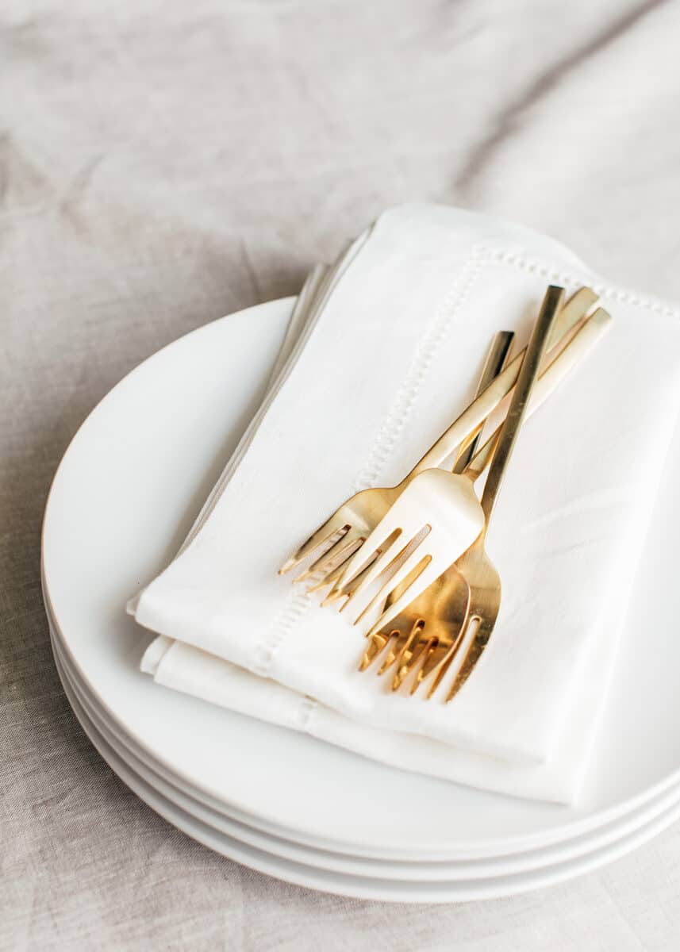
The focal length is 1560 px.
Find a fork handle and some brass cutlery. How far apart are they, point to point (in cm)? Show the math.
Fork handle: at (521, 395), depth ≈ 53.8 cm
Brass cutlery: at (379, 501), depth ≈ 50.0 cm
Offset across the image ≈ 6.2 cm
Depth offset = 53.8 − 50.0 = 3.8 cm
Distance = √(offset across the image² + depth offset²) = √(6.2² + 3.8²) = 7.3 cm
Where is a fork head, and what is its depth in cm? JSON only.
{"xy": [414, 542], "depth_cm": 48.3}
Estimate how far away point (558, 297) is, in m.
0.577
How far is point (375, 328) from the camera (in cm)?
56.8
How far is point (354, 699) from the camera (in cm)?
44.3
